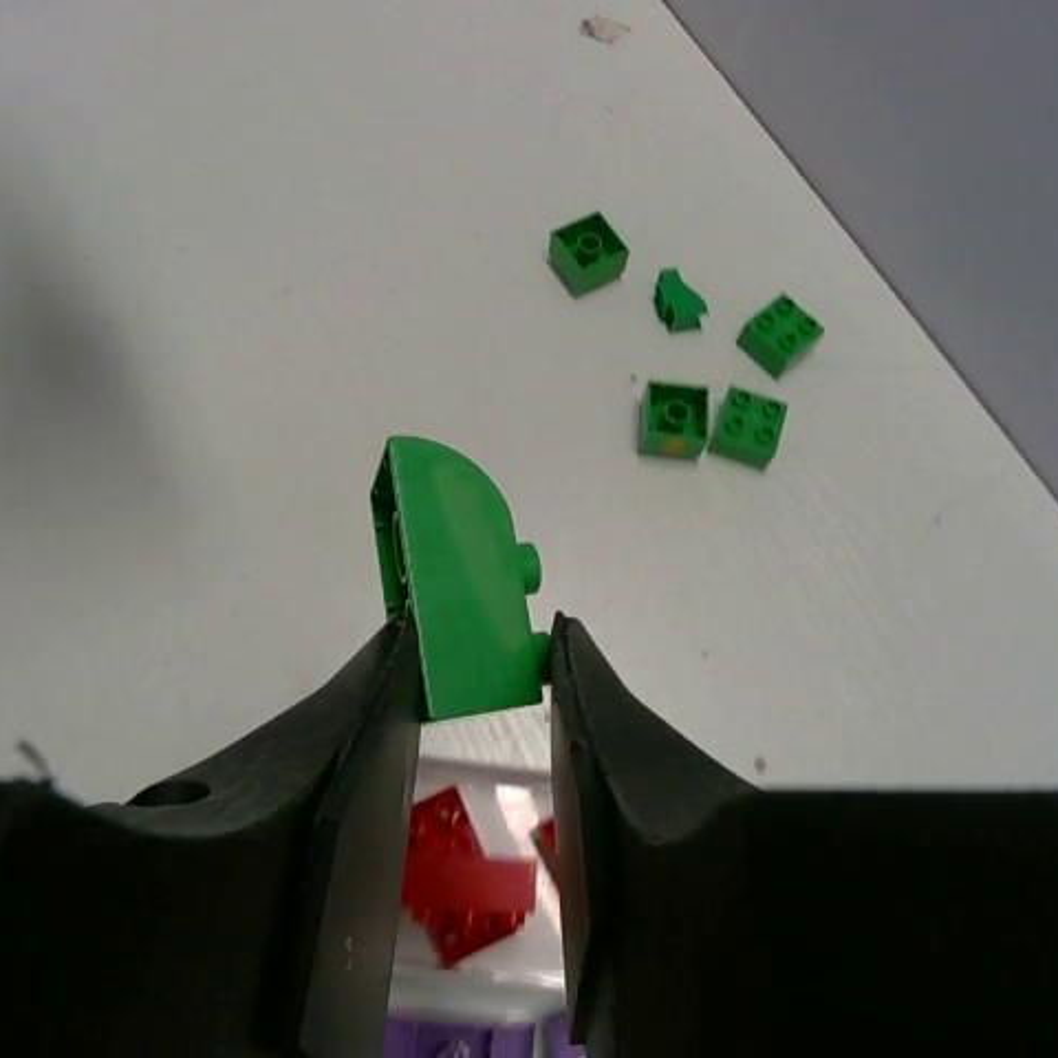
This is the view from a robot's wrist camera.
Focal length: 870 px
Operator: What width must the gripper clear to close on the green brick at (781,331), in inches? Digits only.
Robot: 1.4
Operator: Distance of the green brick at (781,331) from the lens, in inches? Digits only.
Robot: 18.1
